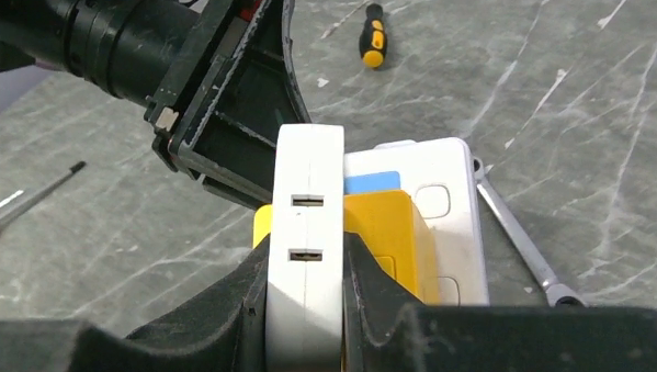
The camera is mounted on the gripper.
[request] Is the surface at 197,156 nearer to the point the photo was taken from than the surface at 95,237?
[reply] yes
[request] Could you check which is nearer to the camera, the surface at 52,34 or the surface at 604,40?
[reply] the surface at 52,34
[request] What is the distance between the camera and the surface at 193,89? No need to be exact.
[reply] 22 centimeters
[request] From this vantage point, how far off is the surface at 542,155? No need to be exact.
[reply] 35 centimeters
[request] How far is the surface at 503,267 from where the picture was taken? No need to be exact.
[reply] 31 centimeters
